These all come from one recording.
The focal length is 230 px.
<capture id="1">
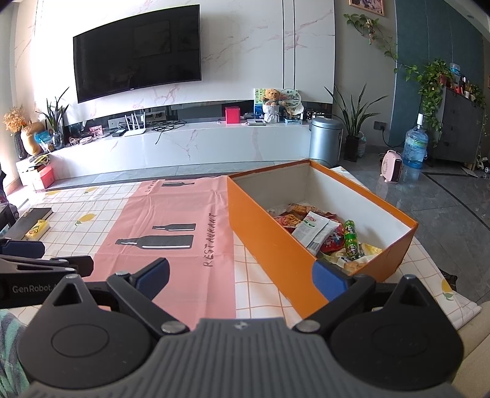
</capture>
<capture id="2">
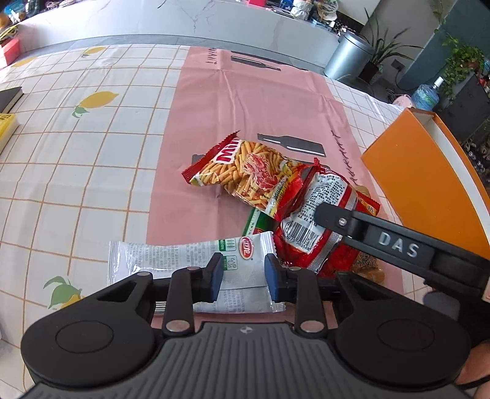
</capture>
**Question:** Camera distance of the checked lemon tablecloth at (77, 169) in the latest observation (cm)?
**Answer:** Roughly 18.5 cm.

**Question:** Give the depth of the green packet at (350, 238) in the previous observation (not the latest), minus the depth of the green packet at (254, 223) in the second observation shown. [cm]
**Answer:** 15.3 cm.

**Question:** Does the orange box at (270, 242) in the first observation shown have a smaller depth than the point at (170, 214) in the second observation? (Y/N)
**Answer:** N.

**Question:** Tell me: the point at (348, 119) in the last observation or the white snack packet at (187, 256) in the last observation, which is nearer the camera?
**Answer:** The white snack packet at (187, 256) in the last observation.

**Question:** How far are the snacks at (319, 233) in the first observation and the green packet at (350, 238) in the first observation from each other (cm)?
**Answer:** Roughly 5.6 cm.

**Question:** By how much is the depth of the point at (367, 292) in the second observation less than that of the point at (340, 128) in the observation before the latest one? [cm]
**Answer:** 147.3 cm.

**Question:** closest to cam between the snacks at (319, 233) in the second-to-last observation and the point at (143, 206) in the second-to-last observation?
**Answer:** The snacks at (319, 233) in the second-to-last observation.

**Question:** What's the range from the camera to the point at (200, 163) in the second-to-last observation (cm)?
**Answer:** Roughly 185.0 cm.

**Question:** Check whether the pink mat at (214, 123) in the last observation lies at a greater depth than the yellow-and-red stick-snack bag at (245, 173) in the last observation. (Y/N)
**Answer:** Y.

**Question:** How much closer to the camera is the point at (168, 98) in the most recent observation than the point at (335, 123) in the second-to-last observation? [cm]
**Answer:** 128.3 cm.

